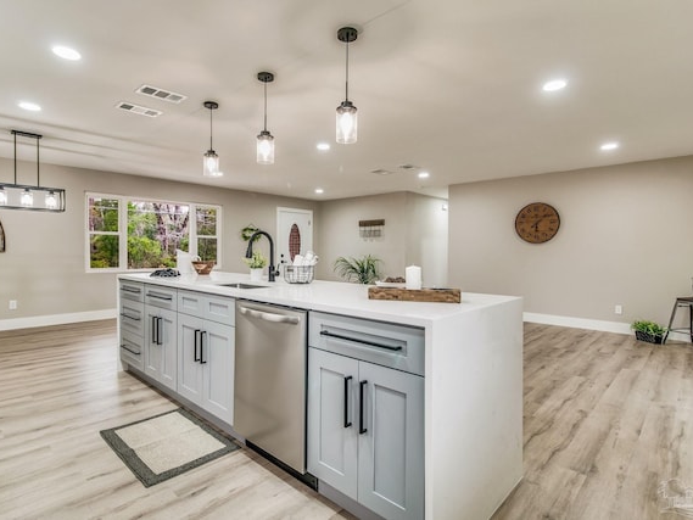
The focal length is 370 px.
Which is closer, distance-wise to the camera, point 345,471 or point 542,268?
point 345,471

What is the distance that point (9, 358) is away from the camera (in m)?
3.87

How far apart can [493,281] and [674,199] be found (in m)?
2.68

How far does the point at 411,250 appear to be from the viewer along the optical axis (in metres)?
8.22

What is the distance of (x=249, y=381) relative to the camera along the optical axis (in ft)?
6.87

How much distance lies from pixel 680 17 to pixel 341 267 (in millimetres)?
7568

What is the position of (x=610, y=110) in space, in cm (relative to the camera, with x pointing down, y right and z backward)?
(-133, 235, -340)

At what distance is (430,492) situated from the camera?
4.34 feet

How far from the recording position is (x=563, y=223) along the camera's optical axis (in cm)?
600

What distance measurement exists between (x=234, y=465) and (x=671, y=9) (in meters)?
3.36

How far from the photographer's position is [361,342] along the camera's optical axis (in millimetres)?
1559

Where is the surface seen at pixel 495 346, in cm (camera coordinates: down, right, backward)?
(38, 66, -167)

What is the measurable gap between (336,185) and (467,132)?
3717mm

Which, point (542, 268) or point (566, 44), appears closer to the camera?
point (566, 44)

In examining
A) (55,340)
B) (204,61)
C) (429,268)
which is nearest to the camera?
(204,61)

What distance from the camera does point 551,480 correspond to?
1972mm

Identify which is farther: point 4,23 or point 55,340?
point 55,340

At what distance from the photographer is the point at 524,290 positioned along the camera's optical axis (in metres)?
6.42

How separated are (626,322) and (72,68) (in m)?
7.05

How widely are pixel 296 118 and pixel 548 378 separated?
11.2 feet

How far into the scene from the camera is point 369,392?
5.03 ft

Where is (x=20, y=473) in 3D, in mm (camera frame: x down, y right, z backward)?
(1125, -1724, -1925)

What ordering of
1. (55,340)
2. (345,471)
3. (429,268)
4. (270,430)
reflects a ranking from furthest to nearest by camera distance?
1. (429,268)
2. (55,340)
3. (270,430)
4. (345,471)
